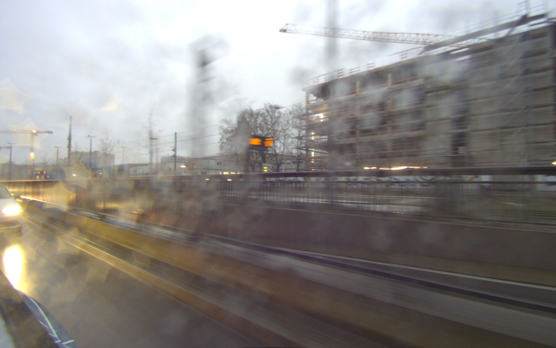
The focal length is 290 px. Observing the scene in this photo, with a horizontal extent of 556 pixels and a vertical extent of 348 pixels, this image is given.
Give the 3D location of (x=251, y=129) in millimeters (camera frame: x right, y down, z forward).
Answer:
(-4820, -9065, 62557)

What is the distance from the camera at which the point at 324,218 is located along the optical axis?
931 cm

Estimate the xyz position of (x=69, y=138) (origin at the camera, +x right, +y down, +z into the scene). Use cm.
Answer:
(-2713, -445, 3845)

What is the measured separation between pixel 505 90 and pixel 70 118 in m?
45.6

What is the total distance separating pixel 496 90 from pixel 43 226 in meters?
13.3

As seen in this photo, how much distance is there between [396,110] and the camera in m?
42.9

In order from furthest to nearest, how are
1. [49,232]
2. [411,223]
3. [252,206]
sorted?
[252,206] → [49,232] → [411,223]

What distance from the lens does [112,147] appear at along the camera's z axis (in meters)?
28.1

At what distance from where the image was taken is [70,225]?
325 inches

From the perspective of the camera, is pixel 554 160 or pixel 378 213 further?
pixel 554 160

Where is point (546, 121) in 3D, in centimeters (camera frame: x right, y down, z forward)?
(3011, -547, 3187)

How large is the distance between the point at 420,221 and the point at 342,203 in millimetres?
3782

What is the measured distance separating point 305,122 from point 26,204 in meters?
47.5

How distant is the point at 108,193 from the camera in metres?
7.12

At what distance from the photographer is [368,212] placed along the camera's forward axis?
922 centimetres

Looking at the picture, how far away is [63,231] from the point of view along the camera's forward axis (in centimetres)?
763

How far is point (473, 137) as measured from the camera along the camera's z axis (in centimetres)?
3778

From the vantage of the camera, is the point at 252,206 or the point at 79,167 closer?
the point at 252,206

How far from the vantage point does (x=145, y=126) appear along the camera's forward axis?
20.8 m

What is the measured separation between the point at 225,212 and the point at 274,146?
4093mm

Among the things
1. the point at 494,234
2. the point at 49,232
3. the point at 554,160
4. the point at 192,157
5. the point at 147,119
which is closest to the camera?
the point at 494,234

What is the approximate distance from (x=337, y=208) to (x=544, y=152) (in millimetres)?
37666

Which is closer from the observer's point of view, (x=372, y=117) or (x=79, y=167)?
(x=79, y=167)
